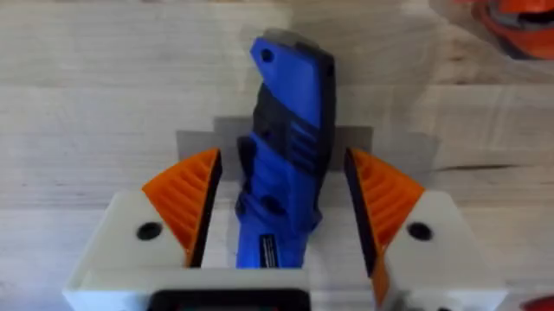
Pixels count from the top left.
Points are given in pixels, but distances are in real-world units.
**Work out how far the point at <211, 46> is from the point at <124, 136>.**
84 mm

**In this picture, how far from the camera is the point at <287, 211>?**
186 mm

**What's the length of the vector from the point at <43, 93> to the point at <357, 115>?**
196 mm

**The point at <316, 149> further away than the point at <124, 136>? Yes or no?**
no

**Estimate depth: the point at <183, 96>.**
196 mm

**How much distance lies between the point at <183, 96> and the point at <287, 211>, point to point?**
95 mm

**Find the depth of the point at <357, 115>.**
203 mm

